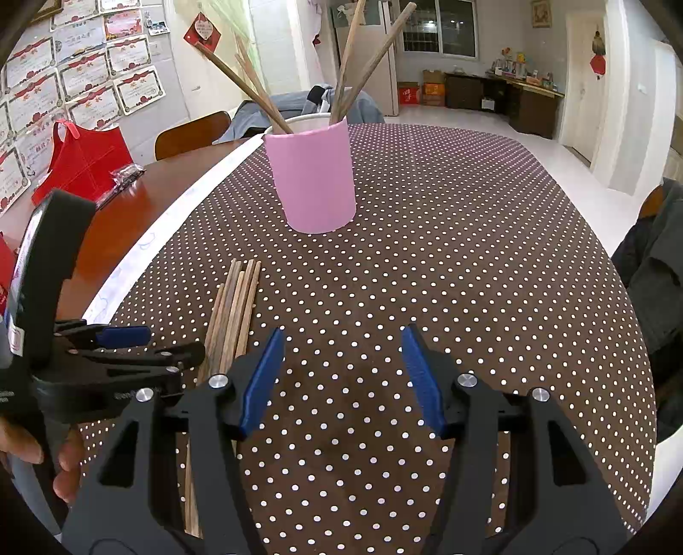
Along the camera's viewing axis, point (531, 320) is 18.5 centimeters out.
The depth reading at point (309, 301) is 23.2 centimeters.
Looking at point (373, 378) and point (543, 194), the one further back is point (543, 194).
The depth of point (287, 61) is 177.1 centimeters.
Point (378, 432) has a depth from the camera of 14.9 centimeters.
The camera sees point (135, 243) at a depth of 35.3 centimeters.
